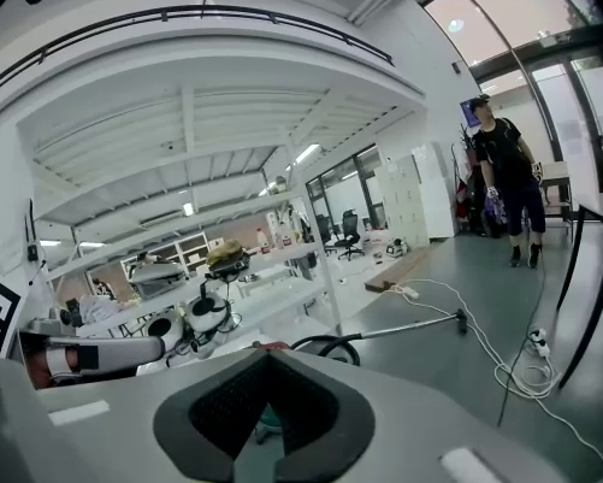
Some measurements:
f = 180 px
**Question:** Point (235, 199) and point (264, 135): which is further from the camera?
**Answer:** point (235, 199)

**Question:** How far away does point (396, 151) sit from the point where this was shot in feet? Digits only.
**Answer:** 12.3

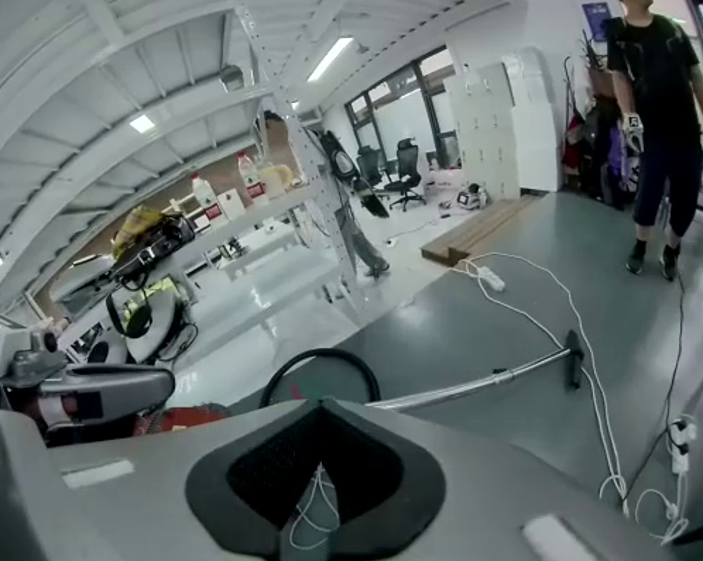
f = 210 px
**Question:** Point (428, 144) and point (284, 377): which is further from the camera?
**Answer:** point (428, 144)

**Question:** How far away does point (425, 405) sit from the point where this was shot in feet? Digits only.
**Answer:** 1.5

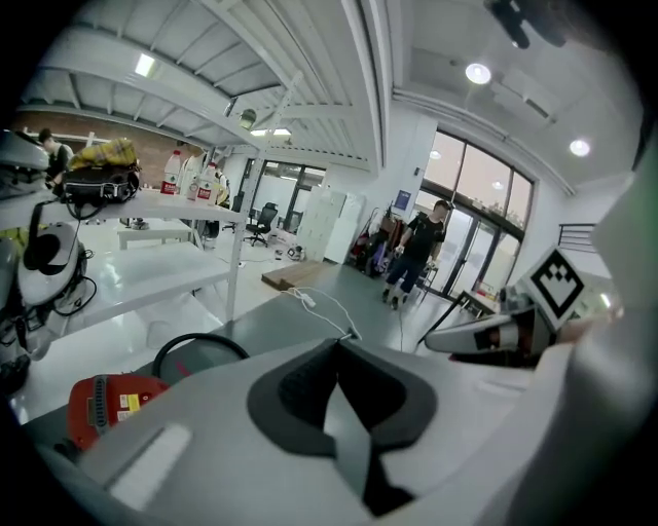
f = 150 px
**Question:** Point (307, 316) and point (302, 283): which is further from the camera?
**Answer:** point (302, 283)

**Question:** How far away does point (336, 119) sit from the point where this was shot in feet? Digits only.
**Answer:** 7.2

